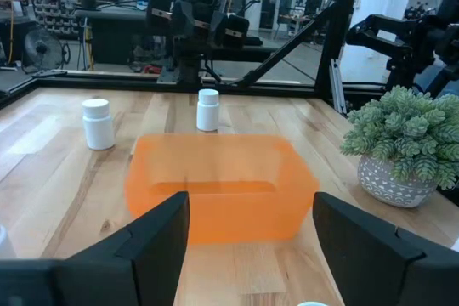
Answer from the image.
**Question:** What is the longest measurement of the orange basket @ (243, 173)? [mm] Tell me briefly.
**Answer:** Probably 189mm.

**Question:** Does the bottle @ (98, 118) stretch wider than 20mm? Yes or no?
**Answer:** yes

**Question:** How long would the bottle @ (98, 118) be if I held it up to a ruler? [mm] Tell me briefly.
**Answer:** 78mm, roughly.

